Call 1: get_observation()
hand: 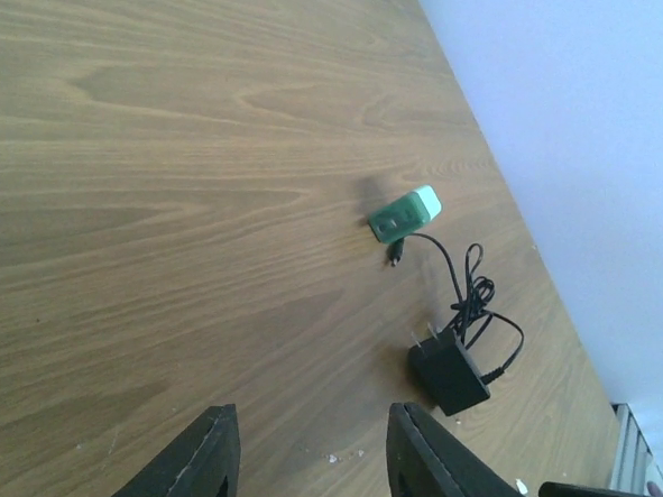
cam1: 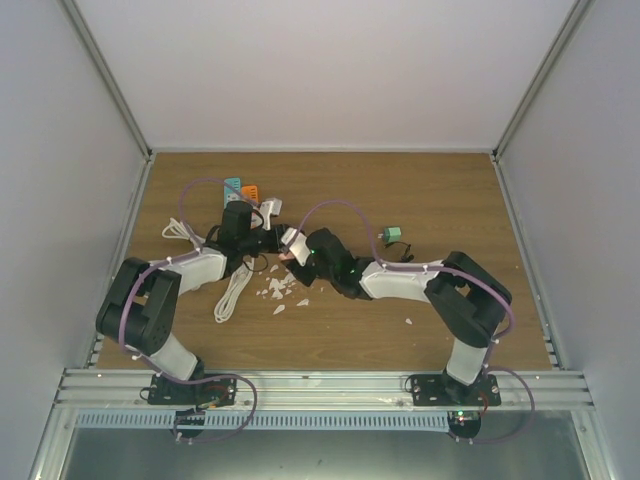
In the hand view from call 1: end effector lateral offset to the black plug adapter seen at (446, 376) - 0.092 meters to the right
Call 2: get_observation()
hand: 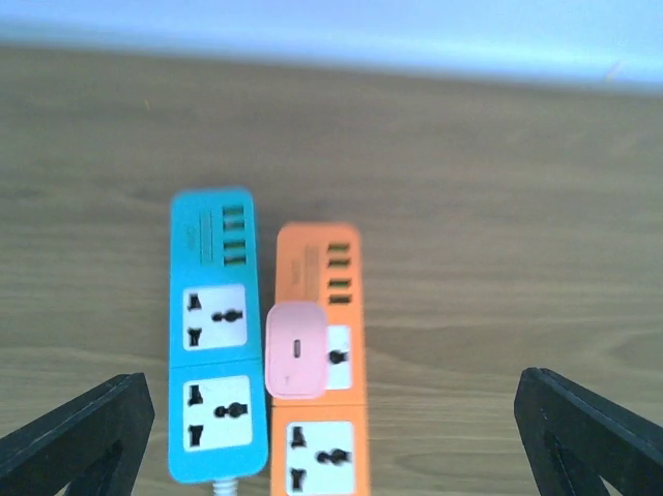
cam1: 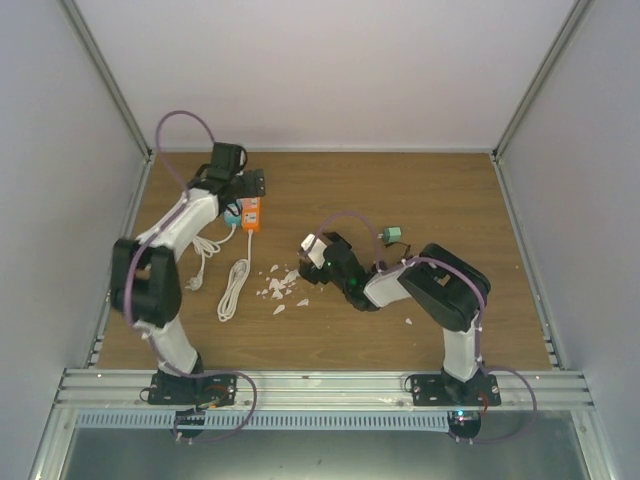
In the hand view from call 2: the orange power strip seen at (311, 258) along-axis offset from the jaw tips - 0.140 meters
